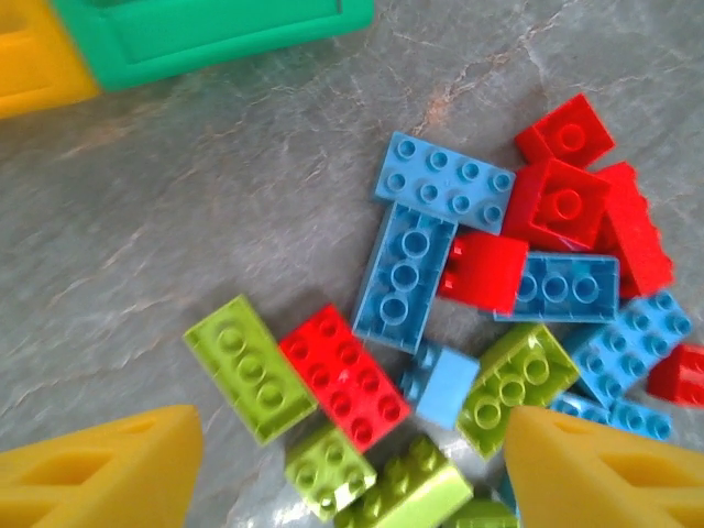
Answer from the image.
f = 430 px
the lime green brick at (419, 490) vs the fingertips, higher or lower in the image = lower
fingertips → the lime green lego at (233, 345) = 122 mm
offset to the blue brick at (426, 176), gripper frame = right: 34 mm; up: 21 mm; forward: 133 mm
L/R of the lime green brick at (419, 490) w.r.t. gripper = right
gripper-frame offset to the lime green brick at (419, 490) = right: 30 mm; down: 100 mm; forward: 59 mm
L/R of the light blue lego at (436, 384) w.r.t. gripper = right
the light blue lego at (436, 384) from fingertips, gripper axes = right: 37 mm; down: 59 mm; forward: 80 mm
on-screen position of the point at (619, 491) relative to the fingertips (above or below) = below
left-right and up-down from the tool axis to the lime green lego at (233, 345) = left: 56 mm; down: 51 mm
